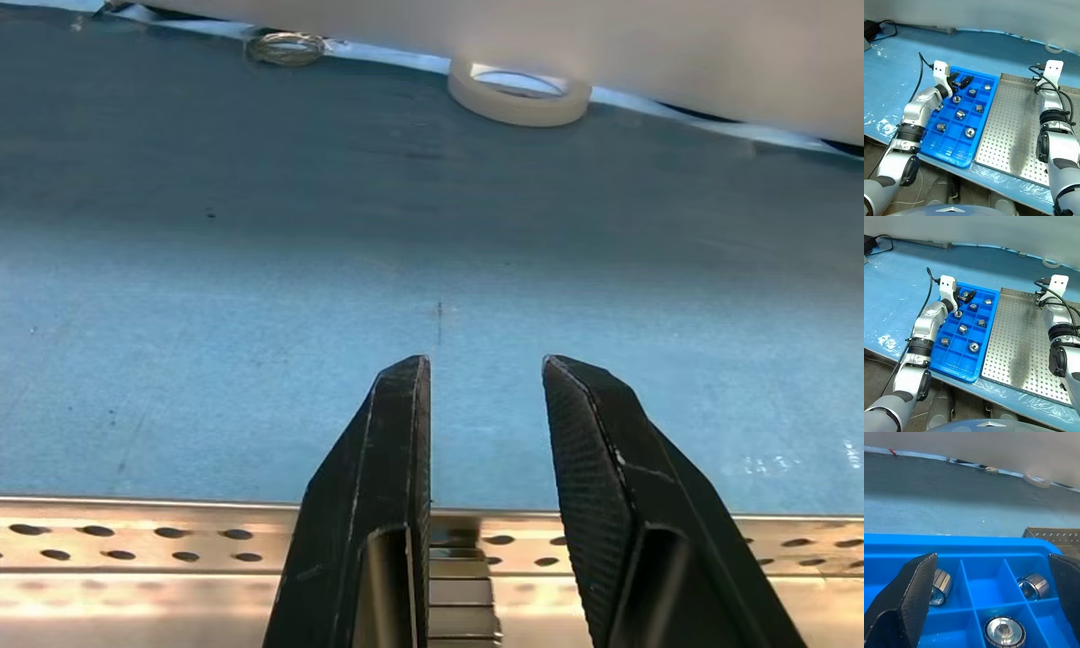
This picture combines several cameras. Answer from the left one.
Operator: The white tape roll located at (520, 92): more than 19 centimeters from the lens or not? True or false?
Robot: True.
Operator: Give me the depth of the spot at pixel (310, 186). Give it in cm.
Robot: 26.4 centimeters.
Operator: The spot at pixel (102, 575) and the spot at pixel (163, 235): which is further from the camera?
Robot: The spot at pixel (163, 235).
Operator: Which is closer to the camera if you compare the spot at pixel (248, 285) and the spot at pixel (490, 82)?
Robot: The spot at pixel (248, 285).
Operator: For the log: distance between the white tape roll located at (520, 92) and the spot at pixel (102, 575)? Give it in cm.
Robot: 34.5 centimeters.
